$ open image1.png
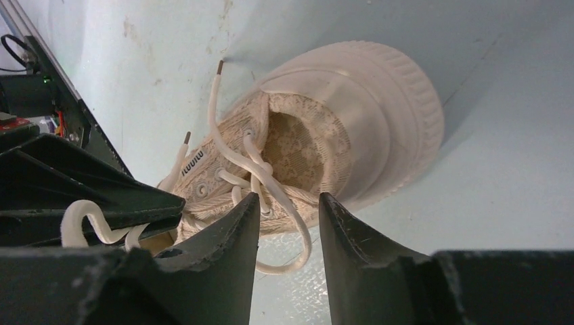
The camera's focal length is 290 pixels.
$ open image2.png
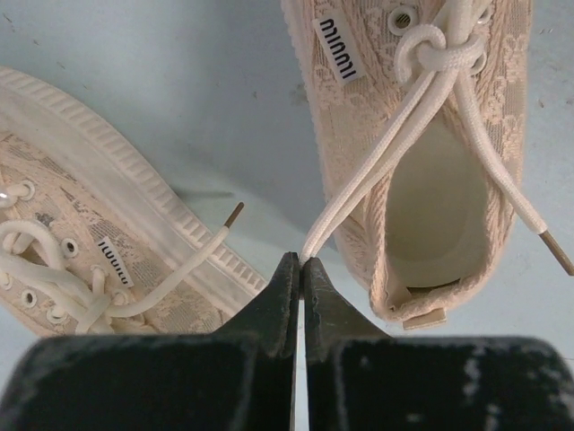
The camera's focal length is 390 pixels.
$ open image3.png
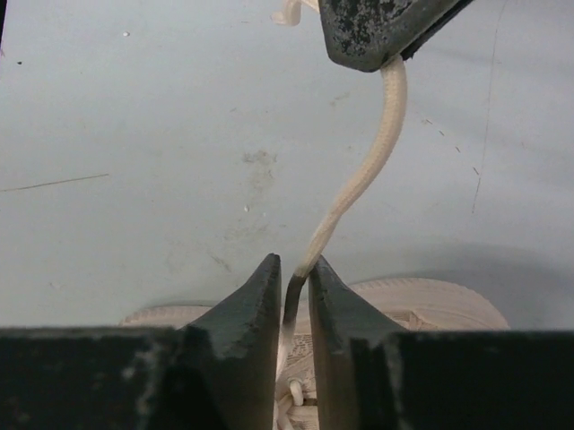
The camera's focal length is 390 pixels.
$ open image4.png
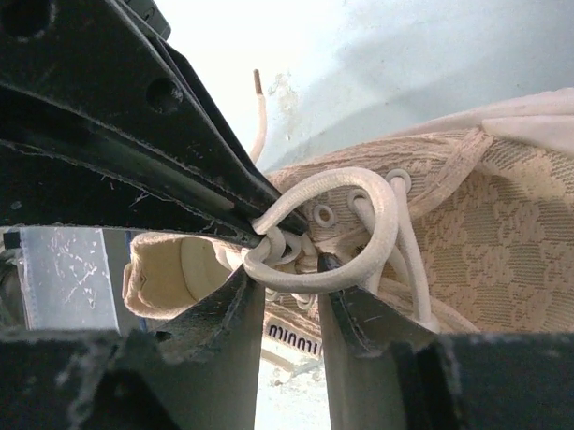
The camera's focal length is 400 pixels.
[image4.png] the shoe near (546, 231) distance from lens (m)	0.11
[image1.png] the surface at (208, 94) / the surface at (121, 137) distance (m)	0.19
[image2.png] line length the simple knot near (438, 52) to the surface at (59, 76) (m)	0.19
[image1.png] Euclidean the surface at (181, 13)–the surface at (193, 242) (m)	0.23
